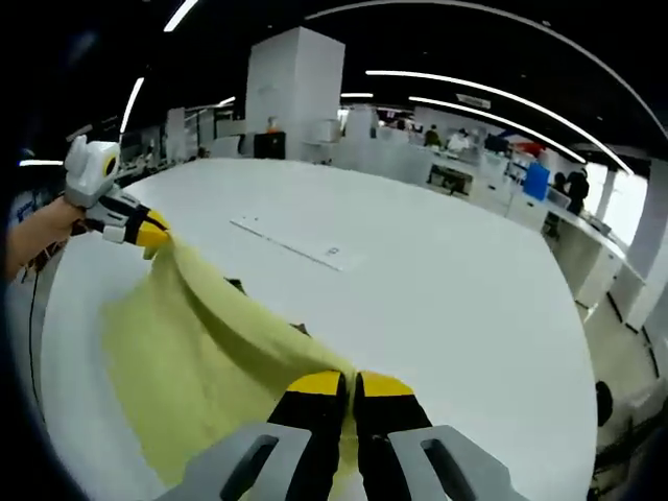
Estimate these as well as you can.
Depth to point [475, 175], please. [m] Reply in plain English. In camera coordinates, point [475, 175] has a depth of 1.608 metres.
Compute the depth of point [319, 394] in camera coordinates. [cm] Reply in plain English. Point [319, 394] lies at roughly 8.1 centimetres from the camera.
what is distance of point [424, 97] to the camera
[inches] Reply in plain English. Measured from the camera, point [424, 97] is 175.6 inches away.
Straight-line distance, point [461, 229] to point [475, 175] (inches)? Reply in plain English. Measured point to point, point [461, 229] and point [475, 175] are 63.6 inches apart.
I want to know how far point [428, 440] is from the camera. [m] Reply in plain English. Point [428, 440] sits 0.049 metres from the camera.
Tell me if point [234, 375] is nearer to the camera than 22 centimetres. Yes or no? yes
